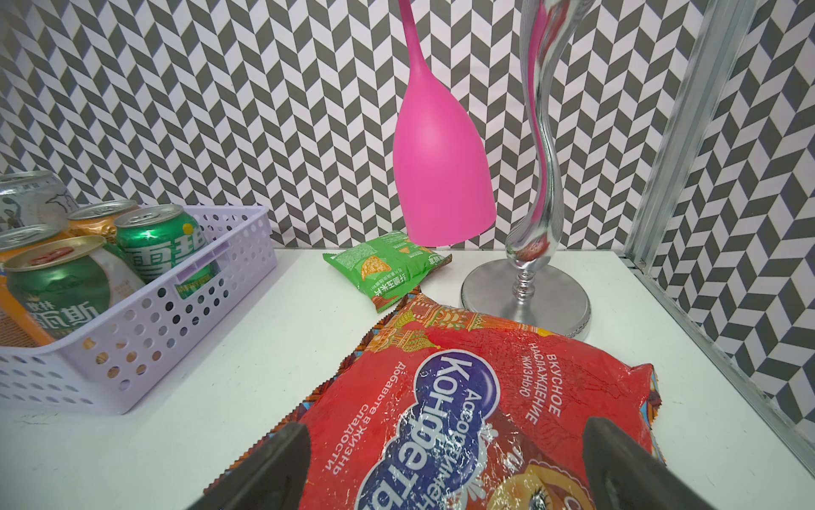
> Distance the end effector must still advance to draw level with the orange can near (91, 218)? In millimetres, please.
210 mm forward.
> Distance the end effector must still advance to draw level with the green snack bag near (386, 266)? In millimetres, please.
264 mm forward.
> Distance the end effector must still advance to draw level with the red snack bag near (451, 418)? In millimetres, please.
61 mm forward.
> Checking alignment with the green snack bag near (386, 266): does the arm go left or right?
Pretty sure it's left.
